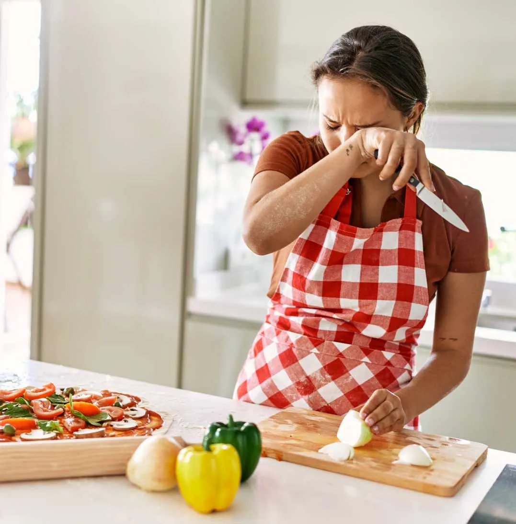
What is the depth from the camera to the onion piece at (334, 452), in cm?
100.5
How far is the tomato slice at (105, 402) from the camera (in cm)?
117.3
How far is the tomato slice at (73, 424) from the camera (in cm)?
106.5
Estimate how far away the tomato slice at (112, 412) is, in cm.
113.1
